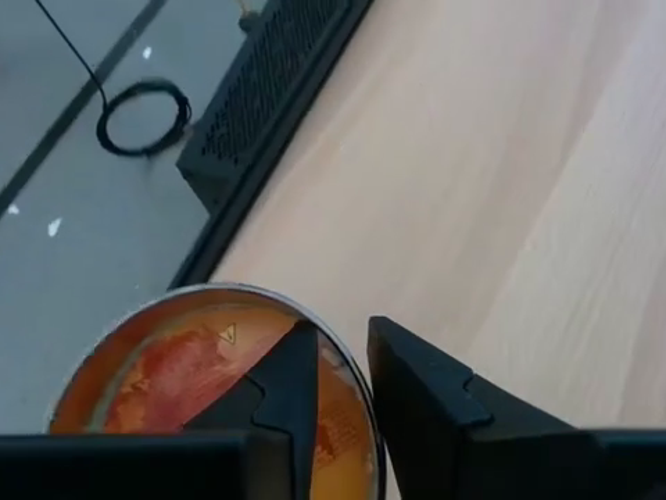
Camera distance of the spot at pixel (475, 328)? 0.183 meters
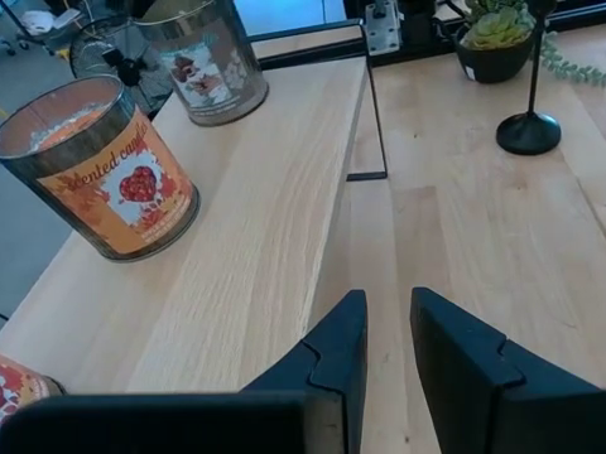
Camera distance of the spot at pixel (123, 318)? 0.244 meters
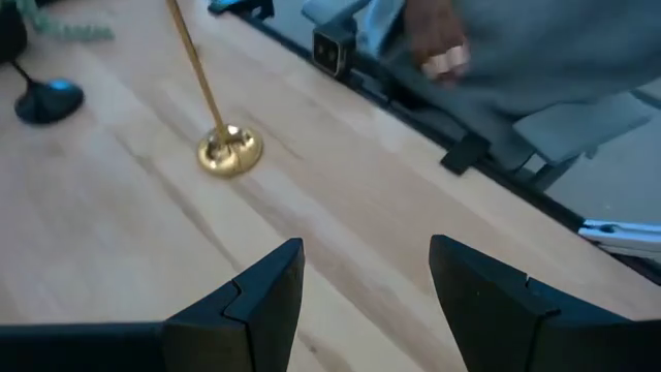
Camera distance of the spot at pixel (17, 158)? 0.346 meters
